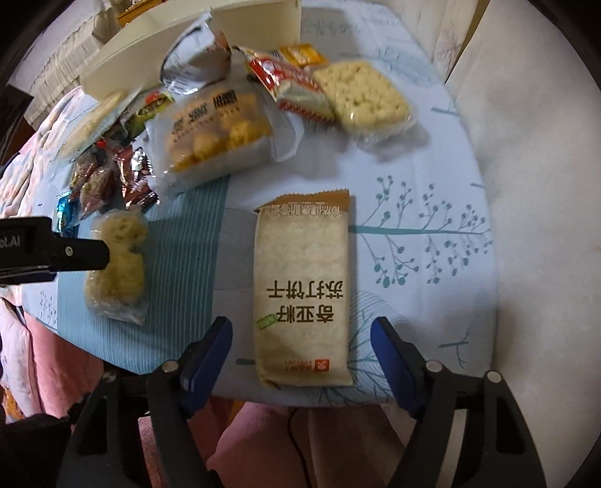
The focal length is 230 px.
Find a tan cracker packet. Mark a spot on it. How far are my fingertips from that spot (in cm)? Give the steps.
Where the fingertips would meet: at (304, 321), depth ≈ 12.9 cm
Tan cracker packet: at (302, 289), depth ≈ 14.1 cm
Ahead = object depth − fingertip depth = 14.1 − 12.9 = 1.2 cm
Right of the fingertips ≈ -0.1 cm
Down from the fingertips ≈ -1.7 cm
Total distance = √(ahead² + right² + down²) = √(1.2² + (-0.1)² + (-1.7)²) = 2.1 cm
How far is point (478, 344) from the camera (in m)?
0.144
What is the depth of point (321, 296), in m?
0.140
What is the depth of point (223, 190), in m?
0.166
